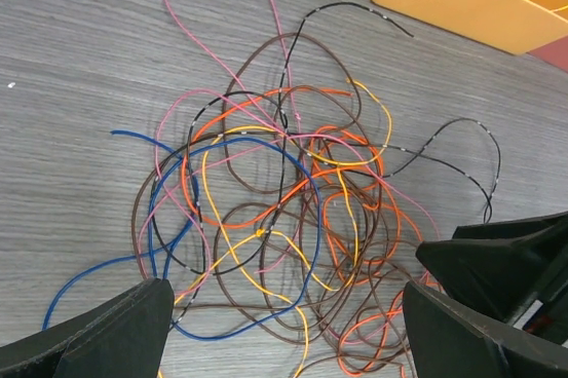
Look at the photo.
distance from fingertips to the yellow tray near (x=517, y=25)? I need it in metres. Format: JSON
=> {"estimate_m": 0.311}
